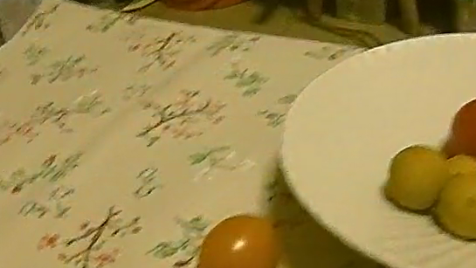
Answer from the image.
1. Should someone behind the camera, looking the same way, grab the white plate seen at x=389, y=98 with their left or right hand if they want to reach across their body? Return JSON.
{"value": "left"}
2. Which way, right or left, should the robot turn its wrist to bring the white plate seen at x=389, y=98 to the middle of the picture? Return JSON.
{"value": "right"}
3. Would a gripper entering from the right border of the photo reach the pale yellow fruit seen at x=414, y=184 sooner than one entering from the left border? Return JSON.
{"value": "yes"}
4. If the image were flipped so that left becomes right, which side of the small orange tomato seen at x=239, y=255 would the pale yellow fruit seen at x=414, y=184 be on, right or left? Return JSON.
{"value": "left"}
